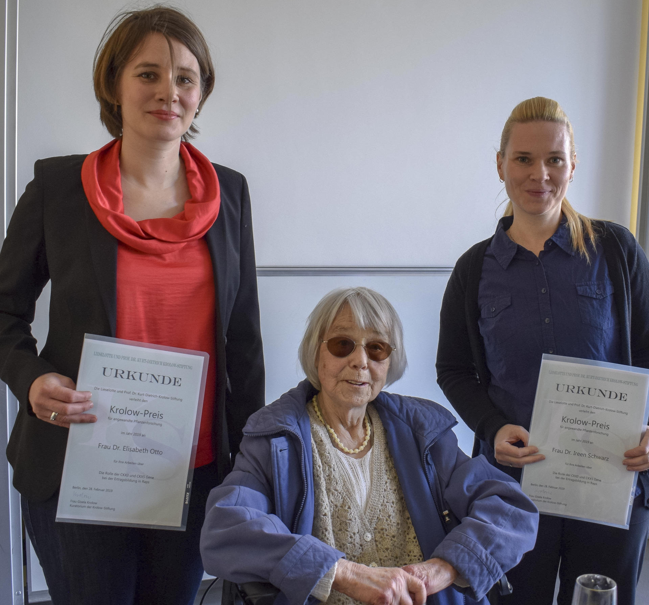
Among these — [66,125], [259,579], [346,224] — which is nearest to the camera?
[259,579]

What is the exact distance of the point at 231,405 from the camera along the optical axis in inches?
67.2

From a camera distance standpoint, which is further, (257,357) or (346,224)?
(346,224)

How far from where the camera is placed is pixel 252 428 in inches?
62.6

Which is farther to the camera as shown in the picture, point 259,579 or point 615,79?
point 615,79

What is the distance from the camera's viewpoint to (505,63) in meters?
3.17

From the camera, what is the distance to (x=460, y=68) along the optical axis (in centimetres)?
309

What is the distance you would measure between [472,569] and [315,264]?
1733 mm

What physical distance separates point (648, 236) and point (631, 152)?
498mm

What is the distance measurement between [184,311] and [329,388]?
0.48 m

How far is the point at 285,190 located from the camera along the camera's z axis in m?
2.83

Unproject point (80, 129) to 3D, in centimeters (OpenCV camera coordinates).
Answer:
(-101, -72, 252)

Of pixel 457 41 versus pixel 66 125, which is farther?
pixel 457 41

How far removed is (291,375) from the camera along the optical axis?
2.92 metres

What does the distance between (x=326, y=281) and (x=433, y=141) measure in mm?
904

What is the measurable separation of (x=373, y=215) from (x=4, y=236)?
1.63 meters

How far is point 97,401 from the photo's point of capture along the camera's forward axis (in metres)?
1.40

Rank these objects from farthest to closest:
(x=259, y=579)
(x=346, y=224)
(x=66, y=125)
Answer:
(x=346, y=224), (x=66, y=125), (x=259, y=579)

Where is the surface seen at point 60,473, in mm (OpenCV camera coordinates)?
(-605, 392, 1390)

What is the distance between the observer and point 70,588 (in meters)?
1.41

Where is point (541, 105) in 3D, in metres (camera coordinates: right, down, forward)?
(0.61, -0.55, 1.69)

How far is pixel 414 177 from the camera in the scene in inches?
120

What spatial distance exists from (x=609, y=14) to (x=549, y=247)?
238 centimetres
